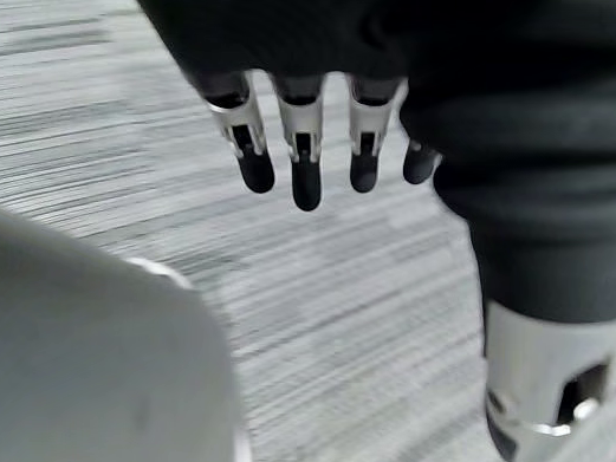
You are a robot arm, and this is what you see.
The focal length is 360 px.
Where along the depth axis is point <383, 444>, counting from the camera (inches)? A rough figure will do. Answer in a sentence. It's 21 inches away.
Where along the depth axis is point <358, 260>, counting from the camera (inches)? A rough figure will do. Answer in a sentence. It's 24 inches away.
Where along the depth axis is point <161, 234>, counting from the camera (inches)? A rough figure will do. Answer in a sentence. It's 21 inches away.
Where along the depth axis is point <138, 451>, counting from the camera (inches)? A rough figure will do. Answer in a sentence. It's 9 inches away.
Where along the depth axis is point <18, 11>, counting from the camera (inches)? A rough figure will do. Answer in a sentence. It's 23 inches away.
